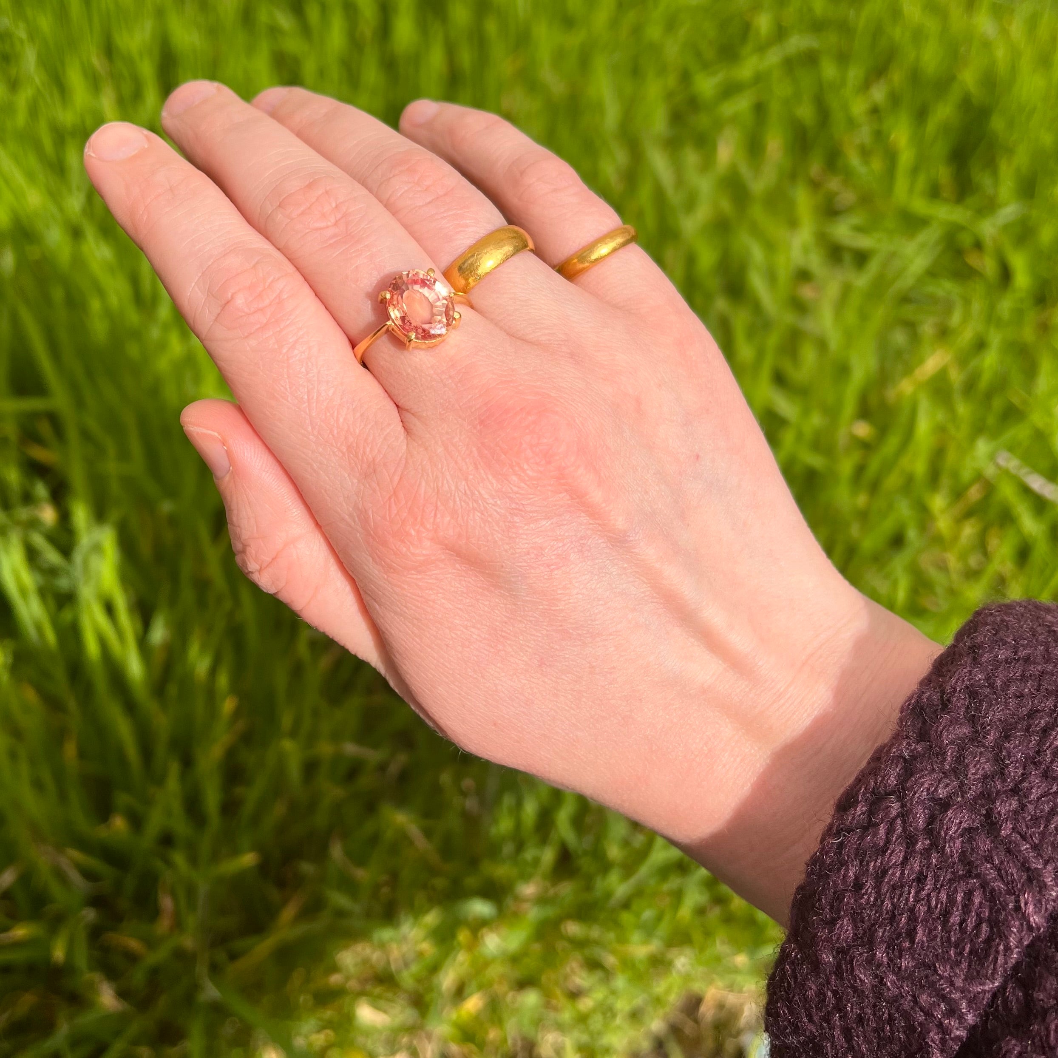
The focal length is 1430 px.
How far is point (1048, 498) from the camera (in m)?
0.342
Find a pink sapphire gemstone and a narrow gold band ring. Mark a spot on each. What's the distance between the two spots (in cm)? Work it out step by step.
Pink sapphire gemstone: at (421, 306), depth ≈ 24.7 cm
Narrow gold band ring: at (486, 257), depth ≈ 26.3 cm
Difference in the image plane ≈ 1.6 cm
Depth difference = 26.3 - 24.7 = 1.6 cm
Straight-line distance = √(difference in the image plane² + depth difference²) = √(1.6² + 1.6²) = 2.3 cm
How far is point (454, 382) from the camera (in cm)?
25.1
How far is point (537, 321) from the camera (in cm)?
26.3
